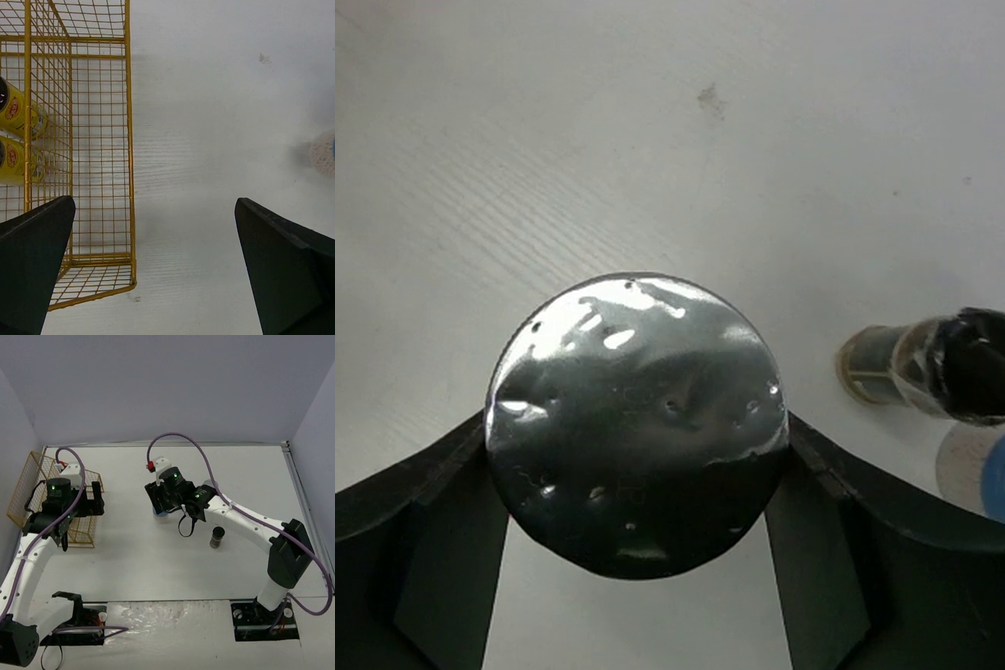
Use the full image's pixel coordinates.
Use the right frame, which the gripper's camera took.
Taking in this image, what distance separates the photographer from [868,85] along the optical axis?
1.059ft

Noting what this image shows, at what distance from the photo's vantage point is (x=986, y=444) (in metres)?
0.29

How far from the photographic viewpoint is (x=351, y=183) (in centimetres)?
30.3

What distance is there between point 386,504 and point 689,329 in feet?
0.19

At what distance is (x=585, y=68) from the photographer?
0.31 meters

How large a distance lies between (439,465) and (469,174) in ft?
0.79

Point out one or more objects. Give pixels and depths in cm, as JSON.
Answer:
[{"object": "grey-lidded jar", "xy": [638, 427], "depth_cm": 11.1}]

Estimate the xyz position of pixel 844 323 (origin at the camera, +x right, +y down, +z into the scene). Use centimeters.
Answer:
(8.9, -0.6, 31.8)

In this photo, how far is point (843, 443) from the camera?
0.32 metres

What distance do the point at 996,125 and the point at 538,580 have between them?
1.102 ft

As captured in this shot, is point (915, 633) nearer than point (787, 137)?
Yes

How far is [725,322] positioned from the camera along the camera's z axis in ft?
0.38

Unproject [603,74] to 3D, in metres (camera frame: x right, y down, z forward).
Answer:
(-0.035, -0.136, 0.314)

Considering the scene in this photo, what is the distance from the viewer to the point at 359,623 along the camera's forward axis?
0.07m

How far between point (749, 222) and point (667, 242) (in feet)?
0.14

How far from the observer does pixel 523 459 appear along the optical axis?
109mm

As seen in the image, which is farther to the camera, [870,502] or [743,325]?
[743,325]

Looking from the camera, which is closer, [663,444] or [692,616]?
[663,444]
